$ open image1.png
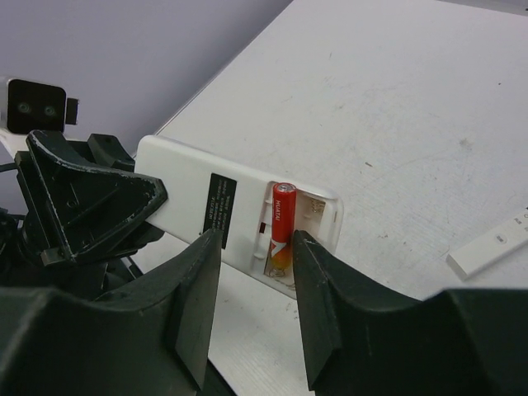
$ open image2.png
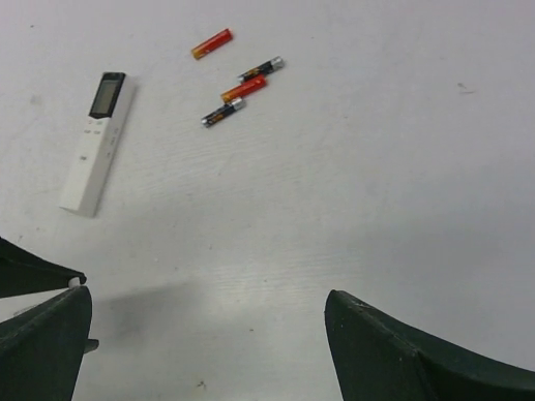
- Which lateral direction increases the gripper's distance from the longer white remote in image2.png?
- Right.
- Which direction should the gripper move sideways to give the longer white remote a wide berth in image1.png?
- Left.
